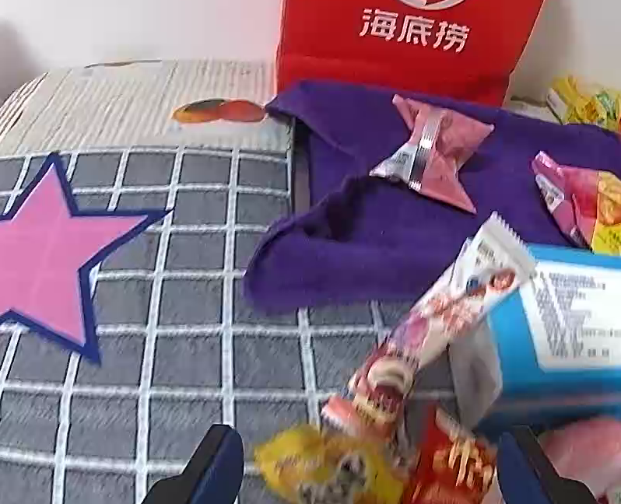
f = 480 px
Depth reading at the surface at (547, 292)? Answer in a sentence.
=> The camera is 21.9 cm from the surface at (547, 292).
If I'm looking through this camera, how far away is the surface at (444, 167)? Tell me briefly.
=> Approximately 32.1 cm.
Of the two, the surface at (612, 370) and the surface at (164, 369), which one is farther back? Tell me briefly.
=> The surface at (164, 369), by depth.
